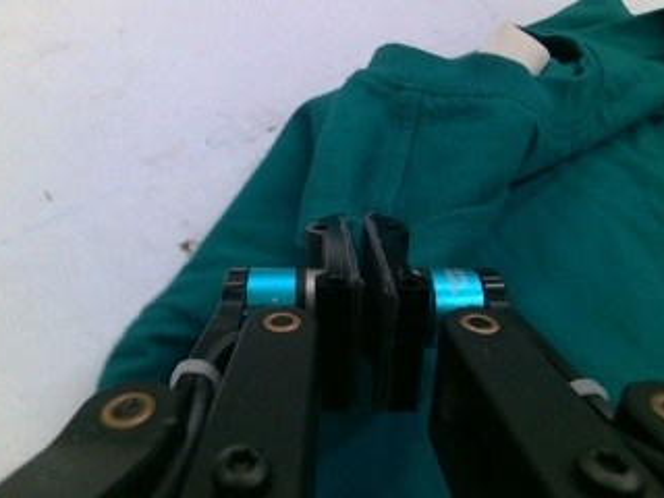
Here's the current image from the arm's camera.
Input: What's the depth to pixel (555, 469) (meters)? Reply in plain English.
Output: Pixel (555, 469) is at a depth of 0.048 meters.
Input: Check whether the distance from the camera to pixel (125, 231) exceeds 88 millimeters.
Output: yes
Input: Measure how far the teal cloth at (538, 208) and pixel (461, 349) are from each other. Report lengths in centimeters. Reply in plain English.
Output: The segment joining the teal cloth at (538, 208) and pixel (461, 349) has a length of 14.0 centimeters.
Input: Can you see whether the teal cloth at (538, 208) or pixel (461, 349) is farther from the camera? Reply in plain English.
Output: In terms of distance to the camera, between the teal cloth at (538, 208) and pixel (461, 349) the larger belongs to the teal cloth at (538, 208).
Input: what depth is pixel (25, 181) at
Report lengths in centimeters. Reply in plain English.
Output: The range from the camera to pixel (25, 181) is 16.4 centimeters.
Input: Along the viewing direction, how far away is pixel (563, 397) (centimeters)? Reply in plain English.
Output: The estimated depth of pixel (563, 397) from the camera is 5.9 centimeters.
